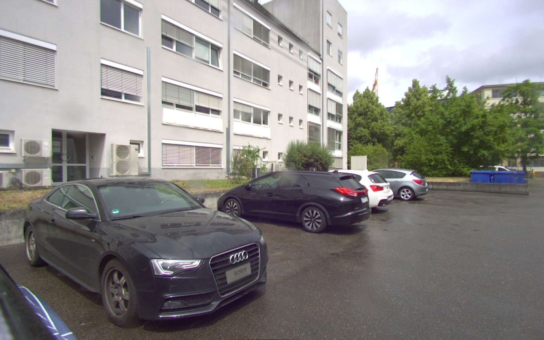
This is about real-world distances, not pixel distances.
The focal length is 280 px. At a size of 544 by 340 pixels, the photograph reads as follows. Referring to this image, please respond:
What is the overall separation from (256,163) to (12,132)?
10.7 m

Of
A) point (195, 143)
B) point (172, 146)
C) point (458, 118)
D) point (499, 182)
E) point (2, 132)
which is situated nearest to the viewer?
point (2, 132)

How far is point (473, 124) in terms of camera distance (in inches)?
884

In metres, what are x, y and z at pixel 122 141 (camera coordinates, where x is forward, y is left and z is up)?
(12.65, 6.49, 1.21)

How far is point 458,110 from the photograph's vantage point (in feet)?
85.0

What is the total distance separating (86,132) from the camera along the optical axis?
37.8 feet

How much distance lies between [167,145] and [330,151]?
10.1 m

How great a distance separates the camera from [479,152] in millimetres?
23584

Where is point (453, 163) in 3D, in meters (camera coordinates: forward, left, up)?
(24.21, -15.88, 0.49)

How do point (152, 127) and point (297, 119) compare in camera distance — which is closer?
point (152, 127)

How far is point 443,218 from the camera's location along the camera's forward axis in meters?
8.38

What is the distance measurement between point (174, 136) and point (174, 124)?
0.68 meters

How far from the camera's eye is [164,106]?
47.6 feet

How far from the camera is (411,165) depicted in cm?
2629

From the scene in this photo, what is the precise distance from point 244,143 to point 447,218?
1330cm

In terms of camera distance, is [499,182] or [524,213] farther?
[499,182]

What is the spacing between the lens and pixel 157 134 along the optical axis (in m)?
14.0

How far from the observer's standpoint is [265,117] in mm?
22131

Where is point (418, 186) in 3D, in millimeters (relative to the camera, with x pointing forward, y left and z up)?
(12985, -6915, -785)

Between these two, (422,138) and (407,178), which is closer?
(407,178)

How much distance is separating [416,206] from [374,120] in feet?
107

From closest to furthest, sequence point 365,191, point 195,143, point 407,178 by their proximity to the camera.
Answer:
point 365,191 → point 407,178 → point 195,143

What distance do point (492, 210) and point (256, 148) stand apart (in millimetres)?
11469
